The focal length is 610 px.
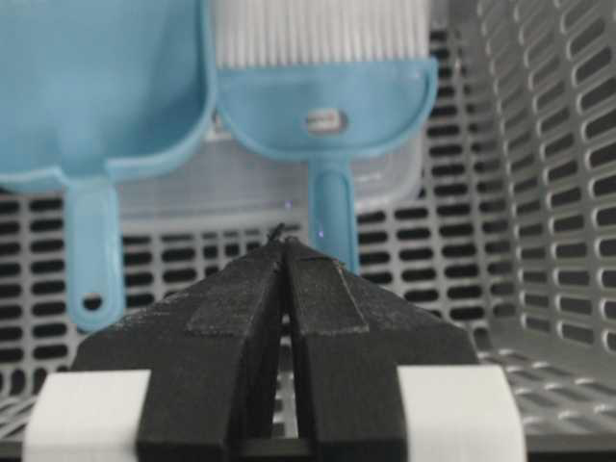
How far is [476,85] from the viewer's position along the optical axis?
1.343ft

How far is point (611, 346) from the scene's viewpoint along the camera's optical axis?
29.8cm

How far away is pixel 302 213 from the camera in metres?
0.339

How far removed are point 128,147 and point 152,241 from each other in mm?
76

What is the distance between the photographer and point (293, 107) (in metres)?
0.342

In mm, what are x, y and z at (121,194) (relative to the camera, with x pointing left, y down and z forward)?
(97, -18, 339)

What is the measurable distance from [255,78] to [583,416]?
23.5 centimetres

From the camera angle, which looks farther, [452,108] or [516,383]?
[452,108]

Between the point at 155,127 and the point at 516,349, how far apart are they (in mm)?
252

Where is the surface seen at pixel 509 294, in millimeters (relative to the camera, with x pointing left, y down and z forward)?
(-140, 44, 403)

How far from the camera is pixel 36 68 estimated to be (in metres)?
0.353

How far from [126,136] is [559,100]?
23.6 cm

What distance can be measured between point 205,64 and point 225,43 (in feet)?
0.079

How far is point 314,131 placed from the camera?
13.34 inches

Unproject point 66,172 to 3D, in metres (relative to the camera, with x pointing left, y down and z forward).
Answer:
(0.119, -0.028, 0.318)

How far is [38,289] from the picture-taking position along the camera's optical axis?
1.295 ft

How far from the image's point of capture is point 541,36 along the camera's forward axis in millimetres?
338

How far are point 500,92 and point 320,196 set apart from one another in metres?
0.143

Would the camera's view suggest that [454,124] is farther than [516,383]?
Yes

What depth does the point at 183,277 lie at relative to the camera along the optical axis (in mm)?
392
